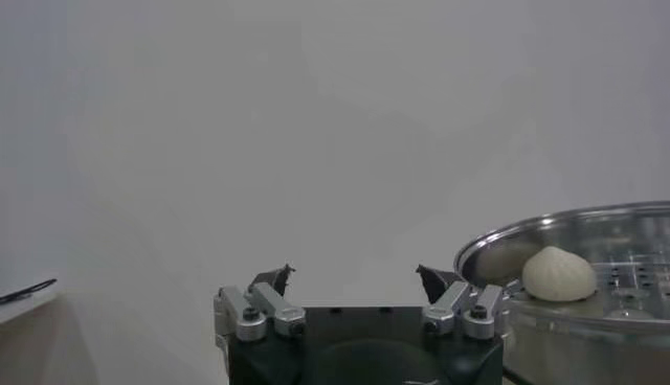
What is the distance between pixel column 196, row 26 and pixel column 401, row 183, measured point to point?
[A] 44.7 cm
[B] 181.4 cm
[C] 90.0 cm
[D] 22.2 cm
[A] 44.7 cm
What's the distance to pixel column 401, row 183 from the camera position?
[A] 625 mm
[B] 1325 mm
[A] 625 mm
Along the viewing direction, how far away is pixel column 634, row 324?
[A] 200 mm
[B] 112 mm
[A] 200 mm
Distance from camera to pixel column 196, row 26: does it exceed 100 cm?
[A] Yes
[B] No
[B] No
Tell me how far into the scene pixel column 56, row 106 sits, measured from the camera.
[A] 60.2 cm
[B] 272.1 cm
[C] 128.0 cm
[A] 60.2 cm
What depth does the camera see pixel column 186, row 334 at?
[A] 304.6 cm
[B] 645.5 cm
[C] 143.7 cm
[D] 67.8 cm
[D] 67.8 cm
